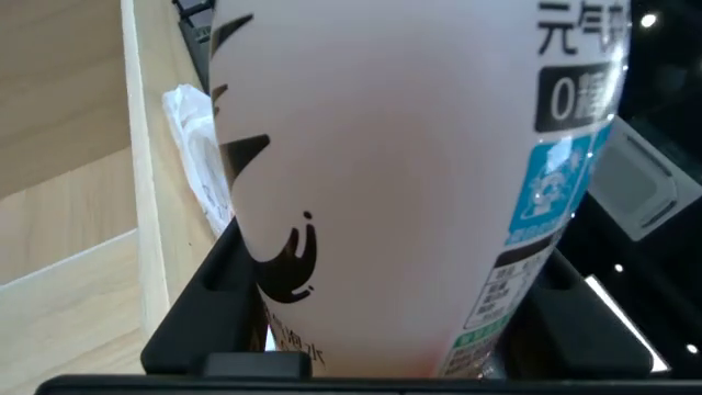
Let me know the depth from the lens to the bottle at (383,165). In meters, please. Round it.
0.05 m
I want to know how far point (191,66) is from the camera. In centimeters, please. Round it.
81 cm
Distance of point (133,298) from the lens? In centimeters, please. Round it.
27 cm
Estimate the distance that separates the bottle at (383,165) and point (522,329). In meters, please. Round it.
0.06 m
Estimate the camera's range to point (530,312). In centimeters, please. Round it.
8 cm
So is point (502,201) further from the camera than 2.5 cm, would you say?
Yep
